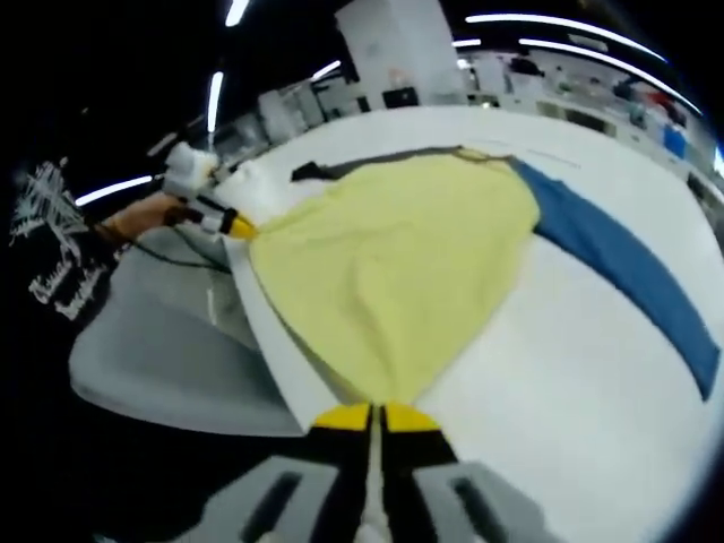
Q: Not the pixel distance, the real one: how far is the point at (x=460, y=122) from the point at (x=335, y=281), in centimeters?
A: 72.2 centimeters
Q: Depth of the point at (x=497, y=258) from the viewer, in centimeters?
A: 18.5 centimeters
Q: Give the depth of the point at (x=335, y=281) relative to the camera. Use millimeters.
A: 229 millimeters
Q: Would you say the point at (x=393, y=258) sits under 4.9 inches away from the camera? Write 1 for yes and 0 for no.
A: 0
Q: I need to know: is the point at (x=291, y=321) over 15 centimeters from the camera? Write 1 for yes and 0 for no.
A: 1
